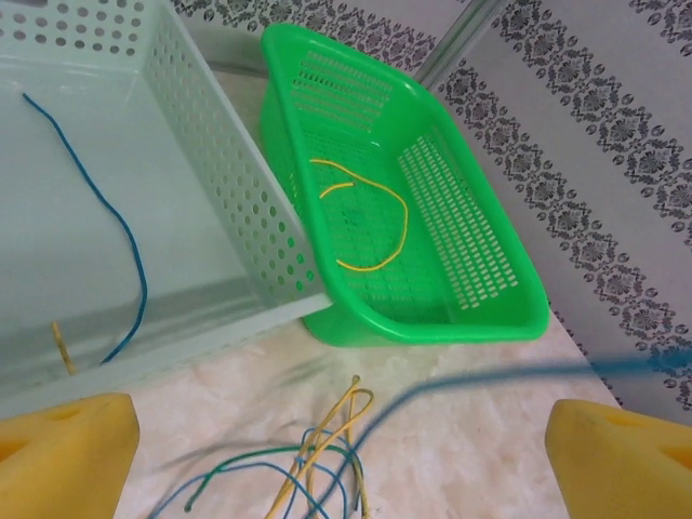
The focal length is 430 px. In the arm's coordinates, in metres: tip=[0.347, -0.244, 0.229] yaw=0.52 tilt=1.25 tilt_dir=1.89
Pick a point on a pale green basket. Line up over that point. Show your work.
Pale green basket: pixel (238, 173)
Where the gripper would land: below the picture
Gap right in the picture ≈ -0.012 m
Gap up in the picture ≈ 0.249 m
Picture right, in the arm's axes = (cos(yaw), sin(yaw)) = (cos(0.52), sin(0.52)) = (0.868, 0.497)
Picture up, in the arm's axes = (-sin(yaw), cos(yaw)) = (-0.497, 0.868)
Move = gap right × picture right + gap up × picture up = -0.012 × (0.868, 0.497) + 0.249 × (-0.497, 0.868) = (-0.134, 0.210) m
New position = tip + move = (0.347, -0.244) + (-0.134, 0.210) = (0.213, -0.034) m
Distance to move = √((-0.134)² + 0.210²) = 0.249 m
Lined up before the move (within 0.02 m)? 0.249 ≥ 0.02, so no
